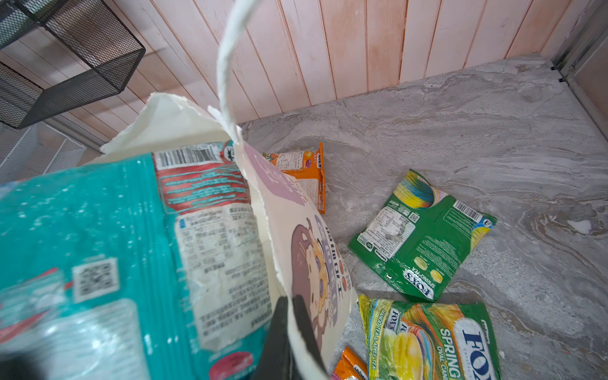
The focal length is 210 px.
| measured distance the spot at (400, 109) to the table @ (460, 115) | 10.7 centimetres |
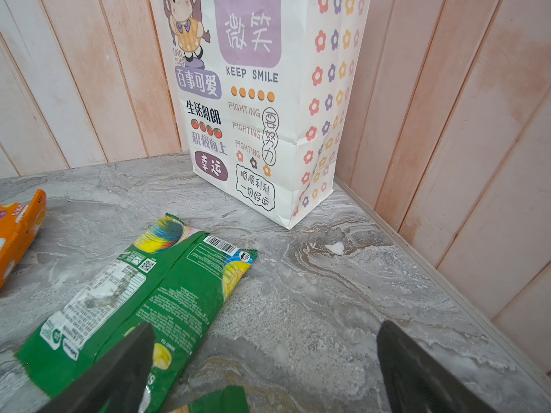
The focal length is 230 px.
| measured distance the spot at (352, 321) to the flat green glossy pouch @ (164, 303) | 16.4 centimetres |
